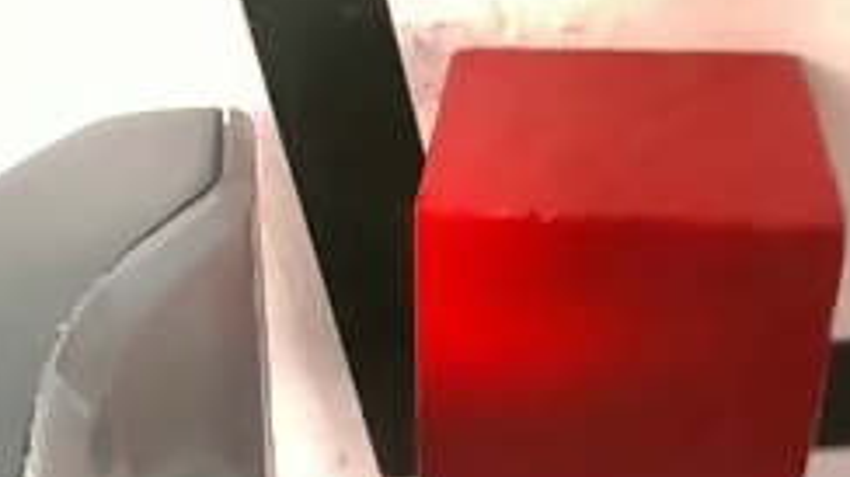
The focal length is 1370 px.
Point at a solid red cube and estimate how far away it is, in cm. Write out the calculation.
Location: (625, 217)
Edges: (418, 288), (832, 296)
Span in the image = sqrt((832 - 418)^2 + (296 - 288)^2) = 414 px
Physical span: about 3.9 cm
Distance = focal length * physical span / span in the image = 1370 * 3.9 / 414 = 12.9 cm
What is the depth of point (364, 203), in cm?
18.1
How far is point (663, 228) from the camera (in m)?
0.127
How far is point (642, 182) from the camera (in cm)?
13.3
